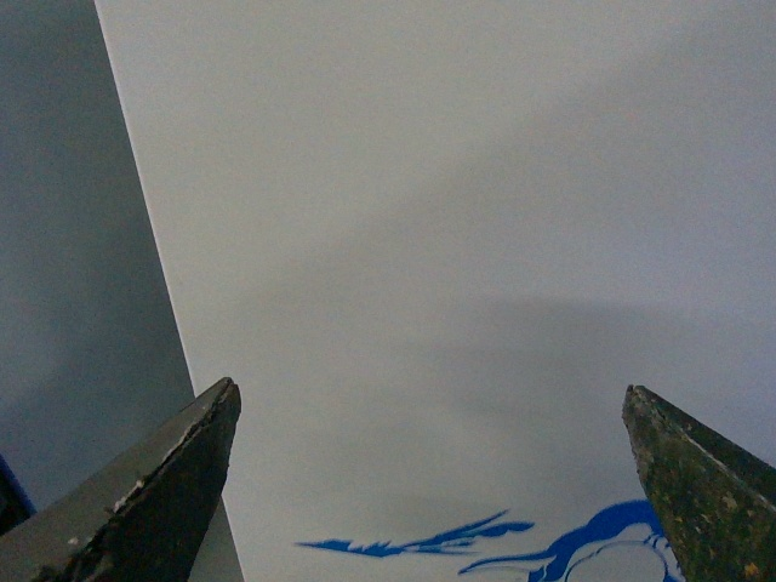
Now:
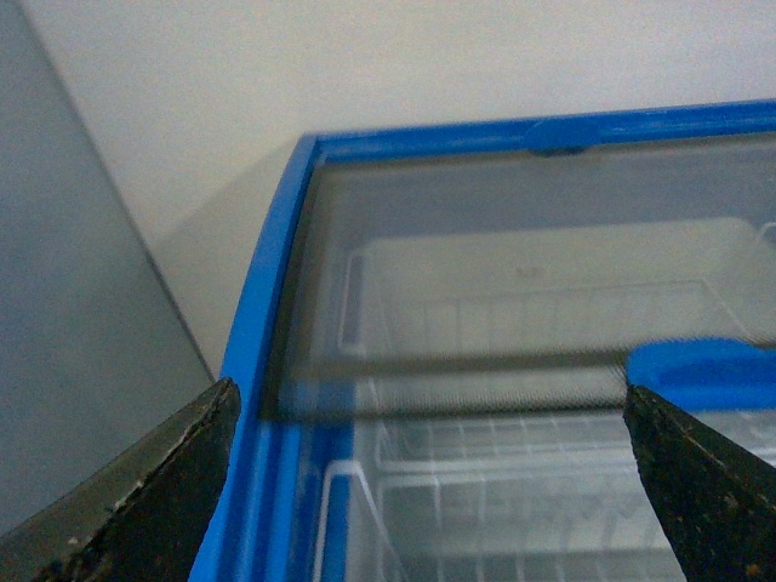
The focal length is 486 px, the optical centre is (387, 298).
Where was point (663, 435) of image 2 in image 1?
on the gripper
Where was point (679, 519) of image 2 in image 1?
on the gripper
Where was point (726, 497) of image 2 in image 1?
on the gripper
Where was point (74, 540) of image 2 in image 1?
on the gripper
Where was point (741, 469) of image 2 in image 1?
on the gripper
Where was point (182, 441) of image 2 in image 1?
on the gripper
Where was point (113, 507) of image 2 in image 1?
on the gripper
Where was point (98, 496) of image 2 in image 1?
on the gripper
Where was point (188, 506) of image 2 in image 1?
on the gripper
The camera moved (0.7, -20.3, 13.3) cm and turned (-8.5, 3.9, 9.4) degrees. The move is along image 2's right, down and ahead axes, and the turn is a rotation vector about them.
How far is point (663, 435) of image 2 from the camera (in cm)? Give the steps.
Same point in image 1: it moves with the camera, so can't triangulate
Estimated depth ≈ 8.5 cm
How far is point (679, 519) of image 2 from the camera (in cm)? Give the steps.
Same point in image 1: it moves with the camera, so can't triangulate
Estimated depth ≈ 8.2 cm
